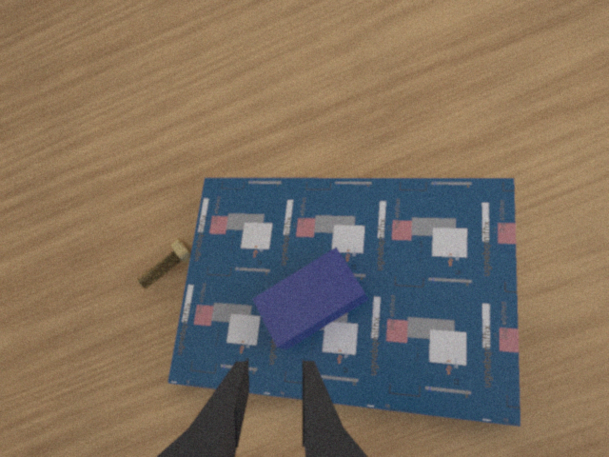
The depth of the surface at (x=137, y=68) is 41.2 cm.
The depth of the book at (x=407, y=274) is 28.8 cm.
The depth of the surface at (x=43, y=255) is 37.3 cm.
The depth of the bolt at (x=166, y=264) is 33.1 cm.
The depth of the surface at (x=422, y=242) is 29.2 cm.
The depth of the block at (x=309, y=299) is 27.6 cm.
The distance from the camera to the surface at (x=190, y=397) is 31.1 cm.
Between the surface at (x=290, y=337) and the bolt at (x=166, y=264), the distance is 11.2 cm.
